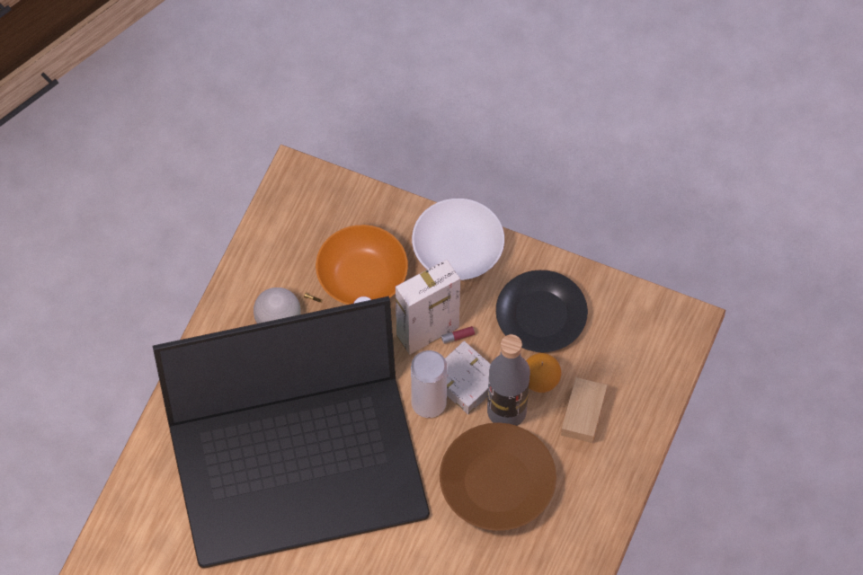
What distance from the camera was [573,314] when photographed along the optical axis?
166.54 inches

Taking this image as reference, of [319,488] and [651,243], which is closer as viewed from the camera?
[319,488]

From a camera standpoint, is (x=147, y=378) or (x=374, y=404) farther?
(x=147, y=378)

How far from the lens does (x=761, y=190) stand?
5184mm

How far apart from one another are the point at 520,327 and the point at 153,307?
3.492 feet

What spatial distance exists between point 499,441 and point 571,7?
1.47 m

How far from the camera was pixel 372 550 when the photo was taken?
4065mm

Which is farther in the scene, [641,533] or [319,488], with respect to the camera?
[641,533]

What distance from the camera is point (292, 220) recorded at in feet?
14.15

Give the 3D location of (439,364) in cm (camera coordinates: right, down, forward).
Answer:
(1.1, 11.3, 405.4)

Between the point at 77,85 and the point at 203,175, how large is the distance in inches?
12.46

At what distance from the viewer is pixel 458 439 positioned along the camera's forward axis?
412.0 cm

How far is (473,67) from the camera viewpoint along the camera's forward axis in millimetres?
5304

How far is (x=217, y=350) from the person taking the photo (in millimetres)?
4004

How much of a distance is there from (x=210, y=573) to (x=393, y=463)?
0.32 meters

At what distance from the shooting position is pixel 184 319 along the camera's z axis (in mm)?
5059

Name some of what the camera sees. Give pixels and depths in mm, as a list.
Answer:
- ball (275, 305): 4167 mm
- plate (542, 310): 4239 mm

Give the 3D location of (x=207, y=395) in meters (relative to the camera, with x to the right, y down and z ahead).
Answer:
(-0.333, 0.161, 4.095)
